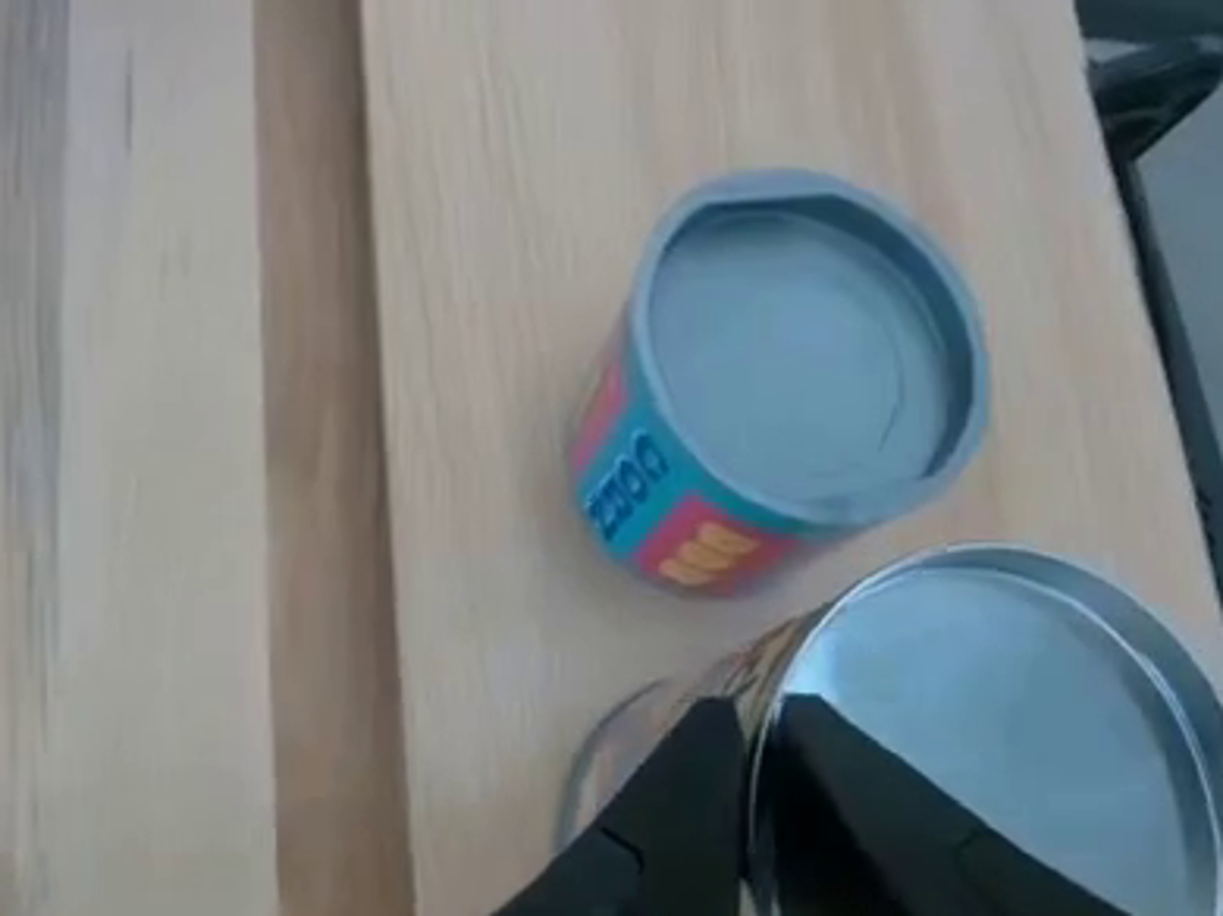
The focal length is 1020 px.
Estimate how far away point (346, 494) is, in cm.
23.7
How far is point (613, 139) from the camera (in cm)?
22.6
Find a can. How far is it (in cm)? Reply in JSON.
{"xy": [782, 421], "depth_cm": 16.0}
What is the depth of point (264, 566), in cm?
22.8
